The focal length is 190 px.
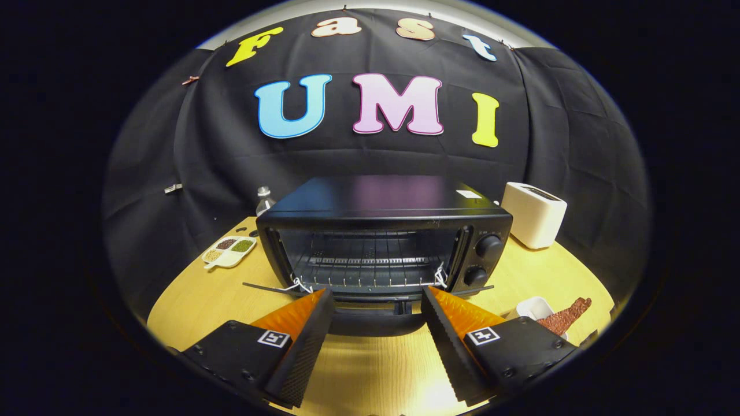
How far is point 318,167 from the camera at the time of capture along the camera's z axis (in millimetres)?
666

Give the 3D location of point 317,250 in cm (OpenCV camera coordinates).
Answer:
(-11.4, 7.7, 35.1)

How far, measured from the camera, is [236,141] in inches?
21.52

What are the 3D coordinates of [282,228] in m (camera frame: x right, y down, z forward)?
(-0.108, 0.017, 0.202)

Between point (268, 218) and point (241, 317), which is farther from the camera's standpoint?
point (241, 317)

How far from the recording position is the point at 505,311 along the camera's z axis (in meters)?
0.23

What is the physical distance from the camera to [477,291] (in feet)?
0.85

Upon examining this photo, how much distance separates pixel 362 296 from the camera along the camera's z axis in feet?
0.88

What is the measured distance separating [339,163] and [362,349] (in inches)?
25.63

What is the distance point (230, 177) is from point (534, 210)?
3.442ft

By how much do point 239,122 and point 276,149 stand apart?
23.9cm

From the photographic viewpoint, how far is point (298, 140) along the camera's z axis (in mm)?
611

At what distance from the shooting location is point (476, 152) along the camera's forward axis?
69.7 cm

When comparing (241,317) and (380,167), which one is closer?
(241,317)

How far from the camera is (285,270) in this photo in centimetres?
24.1

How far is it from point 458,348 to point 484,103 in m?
0.97
